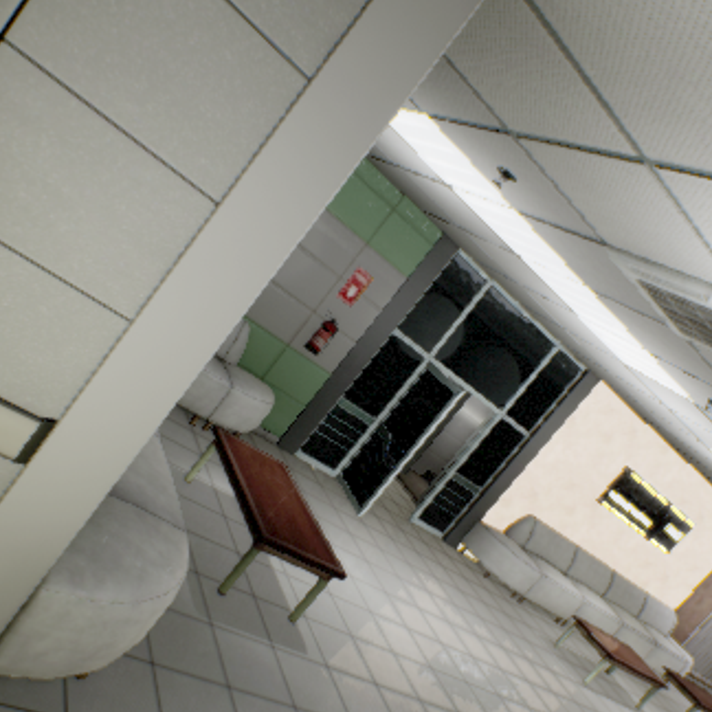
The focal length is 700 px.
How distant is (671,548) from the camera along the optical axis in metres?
12.5

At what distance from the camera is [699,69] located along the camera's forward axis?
2.10m

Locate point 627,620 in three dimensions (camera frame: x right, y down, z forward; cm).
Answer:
(457, 450, 1162)

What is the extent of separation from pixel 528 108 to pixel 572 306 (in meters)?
3.75

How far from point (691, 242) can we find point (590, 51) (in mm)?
1230

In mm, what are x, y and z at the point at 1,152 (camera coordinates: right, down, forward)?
(-1016, -574, 2047)

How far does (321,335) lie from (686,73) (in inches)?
244

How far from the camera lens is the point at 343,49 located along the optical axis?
7.42ft

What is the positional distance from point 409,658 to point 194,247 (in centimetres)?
469

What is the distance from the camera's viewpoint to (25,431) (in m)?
2.32

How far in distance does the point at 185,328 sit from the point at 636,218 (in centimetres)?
232

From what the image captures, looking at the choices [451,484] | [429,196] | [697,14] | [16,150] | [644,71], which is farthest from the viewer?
[451,484]

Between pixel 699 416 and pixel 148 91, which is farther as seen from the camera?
pixel 699 416

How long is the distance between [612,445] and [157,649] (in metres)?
8.85

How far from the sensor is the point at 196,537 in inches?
202

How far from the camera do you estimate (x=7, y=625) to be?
2612mm

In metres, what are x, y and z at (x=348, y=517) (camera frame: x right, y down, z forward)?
(-0.09, 1.92, 8.14)

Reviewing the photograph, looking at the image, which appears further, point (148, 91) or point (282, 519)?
point (282, 519)

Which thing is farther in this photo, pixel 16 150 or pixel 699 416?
pixel 699 416

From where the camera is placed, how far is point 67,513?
251 cm

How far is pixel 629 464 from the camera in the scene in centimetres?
1127

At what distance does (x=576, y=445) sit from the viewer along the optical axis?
10.7 m

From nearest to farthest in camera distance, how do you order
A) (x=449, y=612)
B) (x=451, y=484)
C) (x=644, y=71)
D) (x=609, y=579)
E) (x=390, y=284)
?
1. (x=644, y=71)
2. (x=449, y=612)
3. (x=390, y=284)
4. (x=451, y=484)
5. (x=609, y=579)
